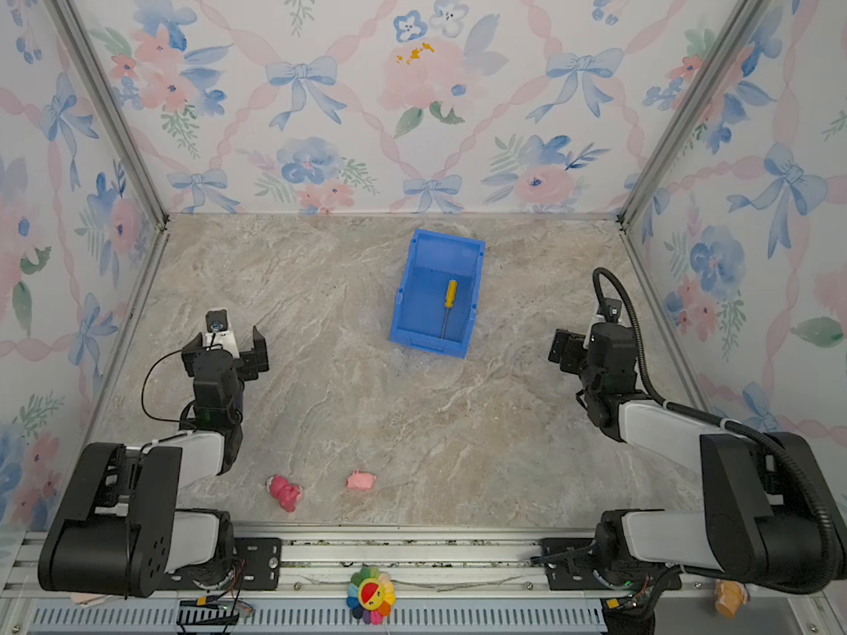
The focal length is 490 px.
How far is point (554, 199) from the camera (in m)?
1.222
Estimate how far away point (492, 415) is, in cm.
91.1
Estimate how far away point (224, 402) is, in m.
0.708
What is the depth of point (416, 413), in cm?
91.2
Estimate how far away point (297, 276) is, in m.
1.114
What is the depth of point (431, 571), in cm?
75.9
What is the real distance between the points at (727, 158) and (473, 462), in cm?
74.1
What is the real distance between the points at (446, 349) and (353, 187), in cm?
47.7
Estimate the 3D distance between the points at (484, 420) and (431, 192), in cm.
56.5
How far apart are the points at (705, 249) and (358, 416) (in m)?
0.767
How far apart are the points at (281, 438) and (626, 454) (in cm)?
61.4
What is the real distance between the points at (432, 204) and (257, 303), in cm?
49.9
